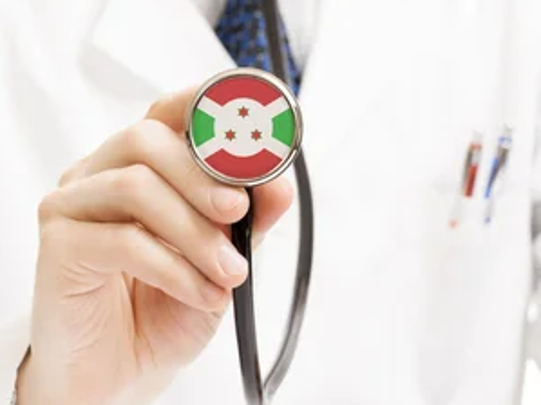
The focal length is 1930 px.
Who is nearer to the camera, the stethoscope chest piece or the pen in pocket at (467, 178)? the stethoscope chest piece
What's the minimum gripper opening that fits around the pen in pocket at (467, 178)? 0.9 centimeters
depth from camera for the blue pen at (496, 169) 108.6 centimeters
What's the minimum gripper opening that fits around the stethoscope chest piece? 4.6 centimeters
